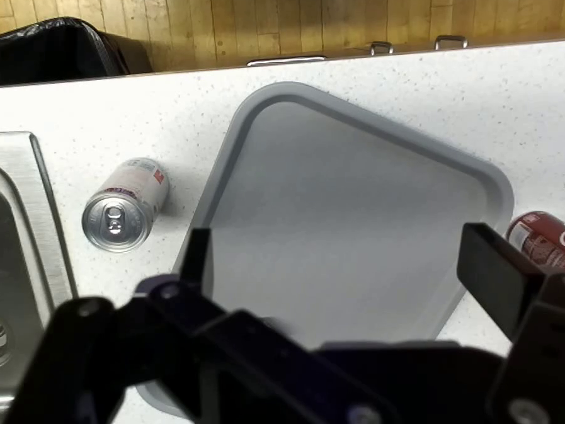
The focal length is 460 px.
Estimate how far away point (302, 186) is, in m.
0.475
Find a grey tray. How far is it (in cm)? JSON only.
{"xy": [346, 191], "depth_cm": 47.7}
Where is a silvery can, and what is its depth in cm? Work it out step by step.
Pixel: (132, 198)
Edges: (103, 184), (152, 226)
Apparent span = √((152 − 103)² + (226 − 184)²) = 65 px
True span ≈ 5.3 cm
Depth = focal length × true span ÷ apparent span = 460 × 5.3 ÷ 65 = 37.5 cm
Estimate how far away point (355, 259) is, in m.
0.503
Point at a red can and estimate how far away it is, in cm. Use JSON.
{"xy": [554, 244], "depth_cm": 42.9}
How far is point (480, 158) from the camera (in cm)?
45.4
